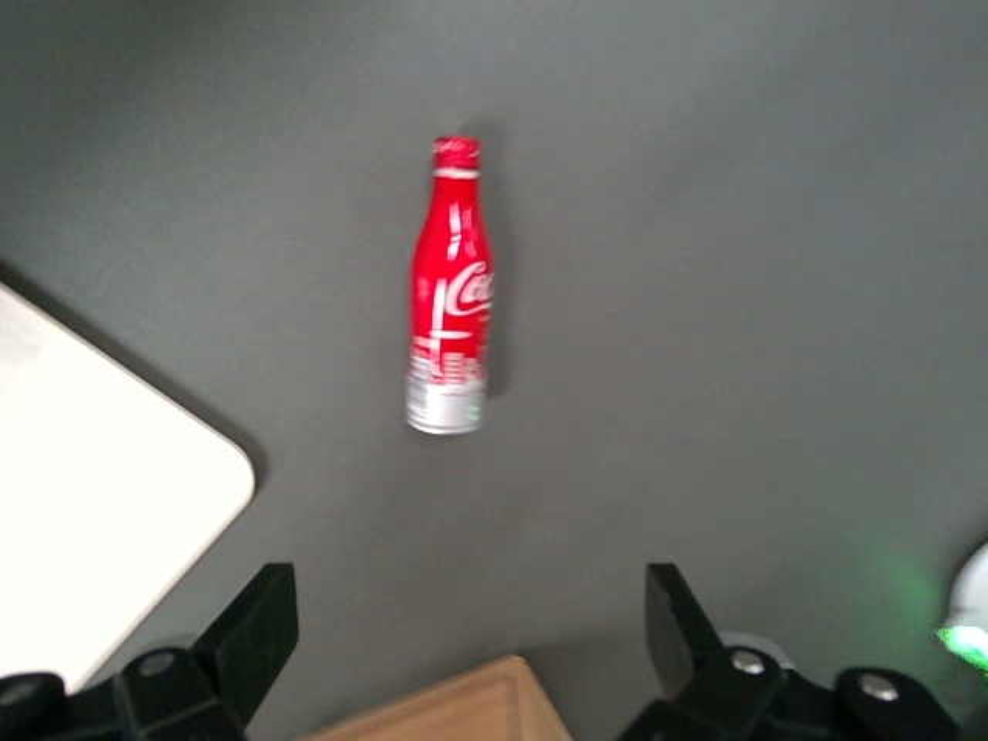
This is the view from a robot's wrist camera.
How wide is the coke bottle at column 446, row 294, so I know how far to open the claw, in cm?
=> A grasp on the coke bottle at column 446, row 294 requires a jaw opening of about 5.0 cm.
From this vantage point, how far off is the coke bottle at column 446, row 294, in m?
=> The coke bottle at column 446, row 294 has a depth from the camera of 0.357 m.
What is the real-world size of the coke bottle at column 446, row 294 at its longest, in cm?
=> The estimate for the length of the coke bottle at column 446, row 294 is 18.2 cm.
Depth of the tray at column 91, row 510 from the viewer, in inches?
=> The depth of the tray at column 91, row 510 is 17.2 in.
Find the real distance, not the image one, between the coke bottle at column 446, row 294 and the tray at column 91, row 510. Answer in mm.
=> The straight-line distance between the coke bottle at column 446, row 294 and the tray at column 91, row 510 is 319 mm.
